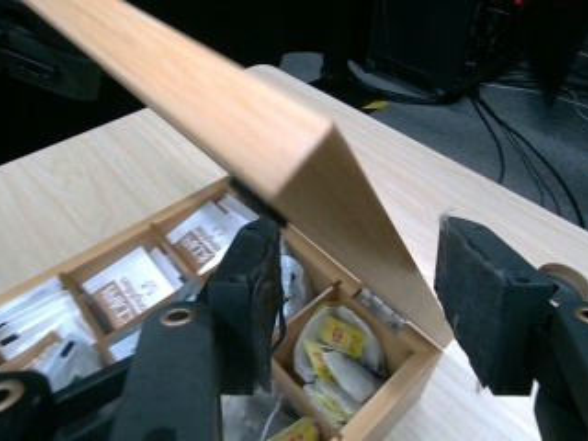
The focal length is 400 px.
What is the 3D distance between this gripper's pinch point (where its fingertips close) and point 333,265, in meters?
0.175

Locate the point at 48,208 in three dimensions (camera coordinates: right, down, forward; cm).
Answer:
(-26.4, -1.3, 45.1)

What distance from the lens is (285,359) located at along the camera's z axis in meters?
0.272

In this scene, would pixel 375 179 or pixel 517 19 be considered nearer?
pixel 375 179

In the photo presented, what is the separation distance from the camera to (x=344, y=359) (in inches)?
10.41

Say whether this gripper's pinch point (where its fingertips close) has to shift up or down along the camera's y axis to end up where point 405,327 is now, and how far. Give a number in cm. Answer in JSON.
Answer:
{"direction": "down", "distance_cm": 6.2}

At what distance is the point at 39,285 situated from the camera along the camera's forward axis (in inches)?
11.22

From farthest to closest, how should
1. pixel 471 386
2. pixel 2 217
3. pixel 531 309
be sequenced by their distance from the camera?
pixel 2 217 → pixel 471 386 → pixel 531 309

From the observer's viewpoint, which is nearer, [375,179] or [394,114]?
[375,179]

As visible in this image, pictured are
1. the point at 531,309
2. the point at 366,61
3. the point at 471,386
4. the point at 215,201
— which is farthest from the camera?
the point at 366,61

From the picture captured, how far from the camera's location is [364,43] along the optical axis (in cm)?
177.5

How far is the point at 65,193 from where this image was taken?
0.466 m

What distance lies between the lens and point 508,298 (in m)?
0.065

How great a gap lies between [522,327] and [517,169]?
5.131 ft

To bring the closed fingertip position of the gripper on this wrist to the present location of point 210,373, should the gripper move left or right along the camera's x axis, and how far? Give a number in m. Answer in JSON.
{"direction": "left", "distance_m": 0.029}

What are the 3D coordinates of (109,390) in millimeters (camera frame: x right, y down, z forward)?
(-28, 26, 62)

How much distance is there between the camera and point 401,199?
436 millimetres

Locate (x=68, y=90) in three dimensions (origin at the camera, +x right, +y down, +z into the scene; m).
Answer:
(-0.118, -0.068, 0.219)

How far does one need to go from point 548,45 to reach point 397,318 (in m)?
1.756

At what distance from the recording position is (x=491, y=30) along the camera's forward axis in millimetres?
1734

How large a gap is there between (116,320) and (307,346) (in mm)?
137

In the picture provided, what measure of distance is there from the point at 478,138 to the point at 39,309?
1.606m

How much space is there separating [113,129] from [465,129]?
4.674 feet

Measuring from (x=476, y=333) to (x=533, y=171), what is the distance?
1.581 meters

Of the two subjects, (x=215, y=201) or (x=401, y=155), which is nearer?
(x=215, y=201)

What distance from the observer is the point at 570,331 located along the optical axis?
0.188ft

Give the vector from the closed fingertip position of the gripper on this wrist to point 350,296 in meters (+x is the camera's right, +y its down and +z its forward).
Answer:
(0.021, 0.045, 0.157)
